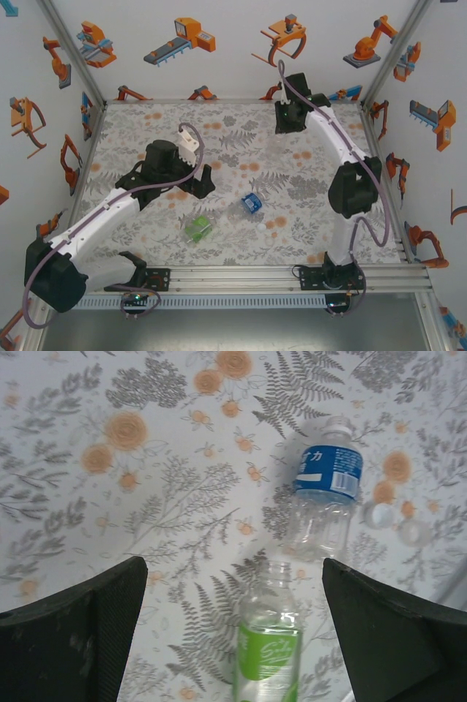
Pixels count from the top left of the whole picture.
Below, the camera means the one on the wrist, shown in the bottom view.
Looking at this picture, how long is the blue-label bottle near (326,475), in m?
0.159 meters, roughly.
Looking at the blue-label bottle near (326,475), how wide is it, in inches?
2.5 inches, roughly.
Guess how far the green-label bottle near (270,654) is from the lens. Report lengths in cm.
25.0 centimeters.
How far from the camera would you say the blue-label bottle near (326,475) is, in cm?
27.4 centimeters or so.
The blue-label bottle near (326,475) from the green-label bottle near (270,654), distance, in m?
The distance is about 0.173 meters.
